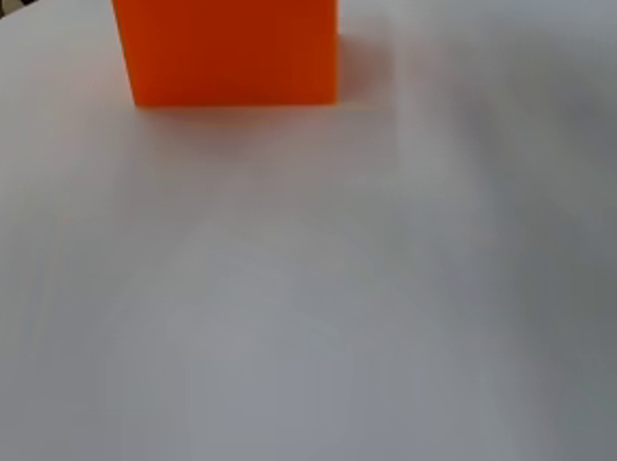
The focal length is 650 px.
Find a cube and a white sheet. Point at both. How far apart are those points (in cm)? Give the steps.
Cube: pixel (223, 22), depth ~ 15.4 cm
White sheet: pixel (287, 291), depth ~ 11.2 cm
Difference in the image plane ~ 6.0 cm
Depth difference = 15.4 - 11.2 = 4.2 cm
Straight-line distance = sqrt(difference in the image plane**2 + depth difference**2) = sqrt(6.0**2 + 4.2**2) = 7.3 cm
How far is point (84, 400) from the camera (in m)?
0.10
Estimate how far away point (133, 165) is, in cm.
14.8
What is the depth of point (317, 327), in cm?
10.5
